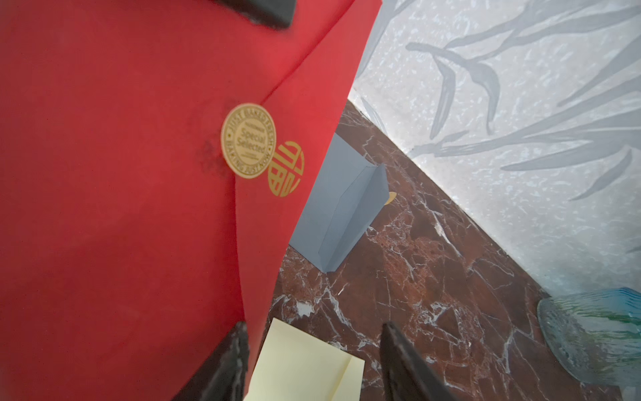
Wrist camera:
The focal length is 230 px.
If the picture were rotated 90 degrees clockwise, would the seal appear above or below the dark grey paper envelope? Above.
Going to the dark grey paper envelope after the seal, would the gripper head left or right? Right.
